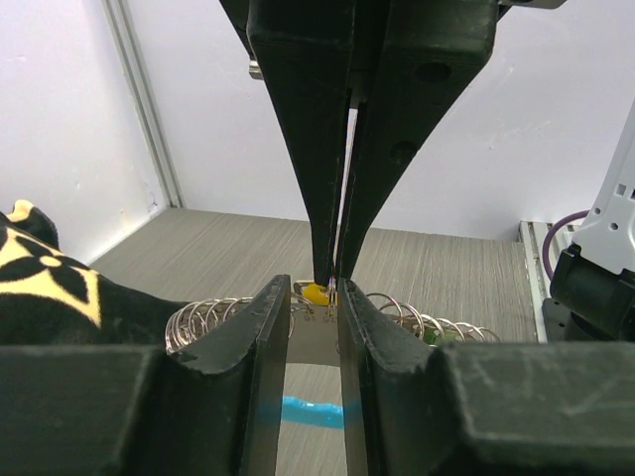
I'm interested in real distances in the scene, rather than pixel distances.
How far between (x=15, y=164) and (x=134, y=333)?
1.345 ft

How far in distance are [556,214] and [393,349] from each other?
0.693 m

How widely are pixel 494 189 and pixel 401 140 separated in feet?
2.031

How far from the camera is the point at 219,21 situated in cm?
66.2

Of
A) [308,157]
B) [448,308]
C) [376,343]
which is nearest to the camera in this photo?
[376,343]

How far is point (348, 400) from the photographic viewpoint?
0.093 m

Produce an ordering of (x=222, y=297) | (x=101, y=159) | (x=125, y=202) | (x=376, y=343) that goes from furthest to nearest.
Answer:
(x=125, y=202) > (x=101, y=159) > (x=222, y=297) > (x=376, y=343)

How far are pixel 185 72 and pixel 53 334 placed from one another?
57.1cm

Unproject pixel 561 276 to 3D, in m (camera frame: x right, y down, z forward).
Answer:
(0.224, 0.034, 0.355)

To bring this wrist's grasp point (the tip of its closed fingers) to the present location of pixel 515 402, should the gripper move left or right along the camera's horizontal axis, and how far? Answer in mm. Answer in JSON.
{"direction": "right", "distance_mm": 19}

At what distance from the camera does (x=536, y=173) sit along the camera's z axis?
626 millimetres

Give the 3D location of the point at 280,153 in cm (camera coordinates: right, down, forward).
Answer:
(-7.3, -16.8, 75.7)

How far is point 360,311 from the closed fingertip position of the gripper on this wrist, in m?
0.048

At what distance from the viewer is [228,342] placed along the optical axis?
83 mm

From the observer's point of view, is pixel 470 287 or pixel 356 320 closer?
pixel 356 320

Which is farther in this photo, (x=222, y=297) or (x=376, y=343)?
(x=222, y=297)

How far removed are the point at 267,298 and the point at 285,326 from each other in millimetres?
16

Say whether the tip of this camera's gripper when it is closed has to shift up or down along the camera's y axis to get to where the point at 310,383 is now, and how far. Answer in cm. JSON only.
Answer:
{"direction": "down", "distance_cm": 14.2}

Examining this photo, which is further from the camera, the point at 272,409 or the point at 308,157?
the point at 308,157

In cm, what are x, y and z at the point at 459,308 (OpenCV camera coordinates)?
(18.6, 9.0, 50.7)

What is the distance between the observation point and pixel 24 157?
59.3 cm

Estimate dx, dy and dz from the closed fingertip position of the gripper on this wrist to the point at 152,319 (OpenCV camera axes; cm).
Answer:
(-16.4, 6.3, 23.9)

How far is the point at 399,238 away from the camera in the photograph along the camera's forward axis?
0.667 m

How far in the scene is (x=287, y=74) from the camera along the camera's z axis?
0.297 ft

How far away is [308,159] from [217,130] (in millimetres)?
712

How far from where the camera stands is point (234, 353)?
75mm

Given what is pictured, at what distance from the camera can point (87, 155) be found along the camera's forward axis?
69.4 centimetres
